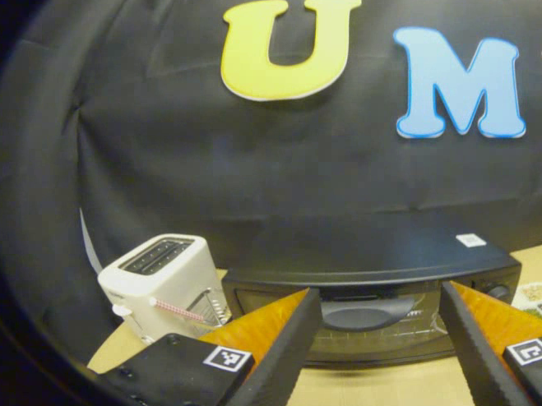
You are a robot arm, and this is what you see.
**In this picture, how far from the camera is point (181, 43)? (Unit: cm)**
58.3 cm

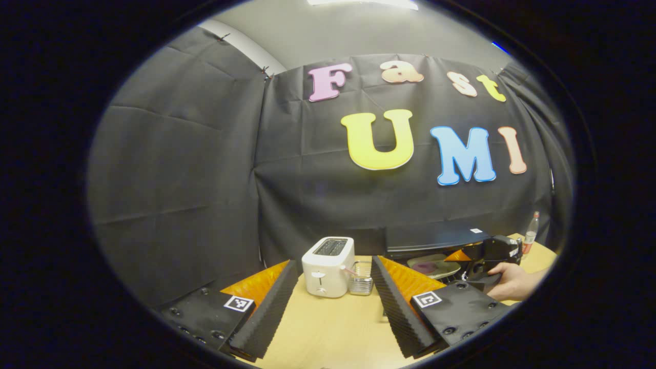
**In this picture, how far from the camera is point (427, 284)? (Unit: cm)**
7.8 cm

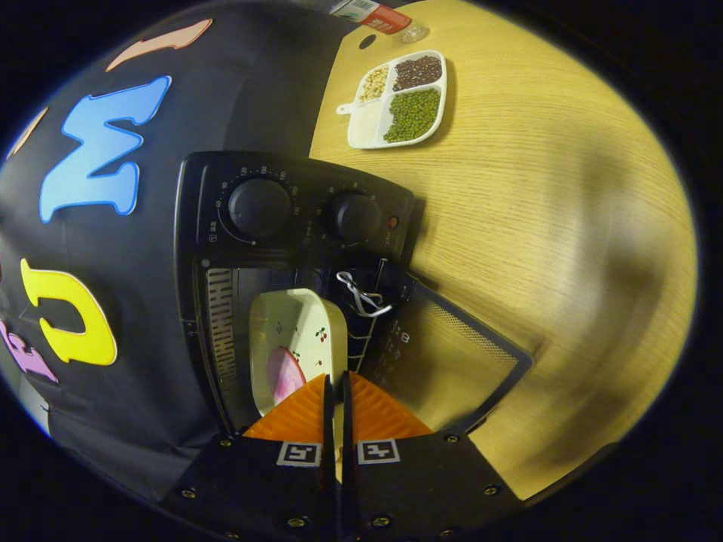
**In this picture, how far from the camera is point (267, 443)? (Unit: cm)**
5.9 cm

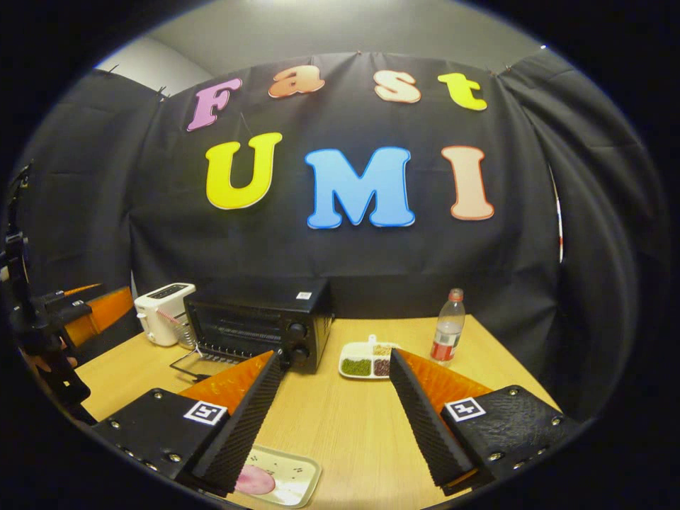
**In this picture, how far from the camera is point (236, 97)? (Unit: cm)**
69.2 cm

